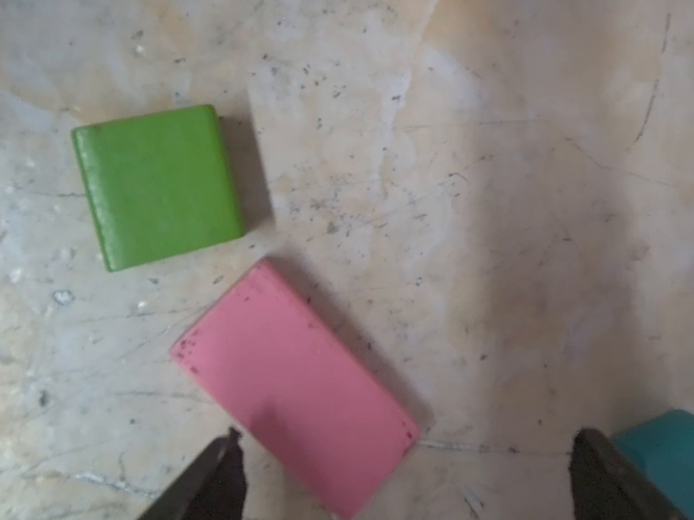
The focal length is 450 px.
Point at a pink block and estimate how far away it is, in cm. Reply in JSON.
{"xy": [298, 386], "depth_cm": 11.0}
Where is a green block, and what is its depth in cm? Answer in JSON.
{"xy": [159, 189], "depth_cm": 10.2}
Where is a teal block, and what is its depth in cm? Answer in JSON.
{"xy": [673, 460], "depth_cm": 14.3}
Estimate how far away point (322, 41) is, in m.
0.128
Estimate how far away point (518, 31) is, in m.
0.146
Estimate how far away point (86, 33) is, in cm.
11.1
